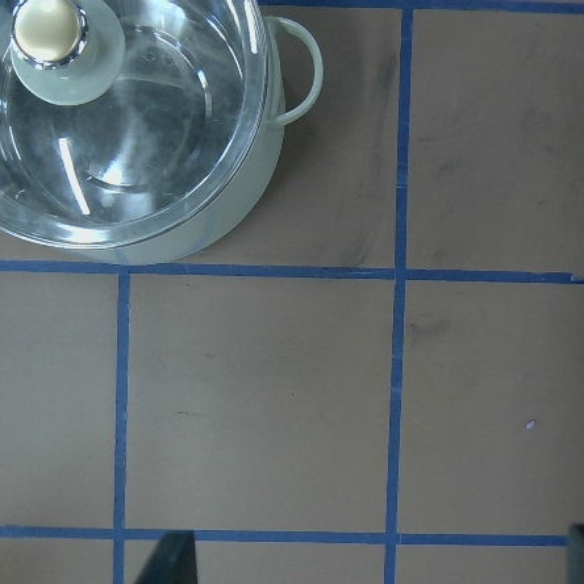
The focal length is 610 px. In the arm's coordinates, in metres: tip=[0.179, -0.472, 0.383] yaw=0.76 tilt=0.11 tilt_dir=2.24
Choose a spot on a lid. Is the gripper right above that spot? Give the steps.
Lid: at (84, 121)
Where the gripper would land: (343, 388)
Error right in the image: about -0.197 m
Error up in the image: about 0.215 m
Image right, in the arm's axes = (cos(yaw), sin(yaw)) = (cos(0.76), sin(0.76)) = (0.725, 0.689)
Image up, in the arm's axes = (-sin(yaw), cos(yaw)) = (-0.689, 0.725)
Move = error right * image right + error up * image up = -0.197 * (0.725, 0.689) + 0.215 * (-0.689, 0.725) = (-0.291, 0.020) m
Target = tip + move = (0.179, -0.472) + (-0.291, 0.020) = (-0.112, -0.452) m
Length of the move = sqrt((-0.291)^2 + 0.020^2) = 0.292 m
Lined up (within 0.02 m)? 0.292 >= 0.02, so no
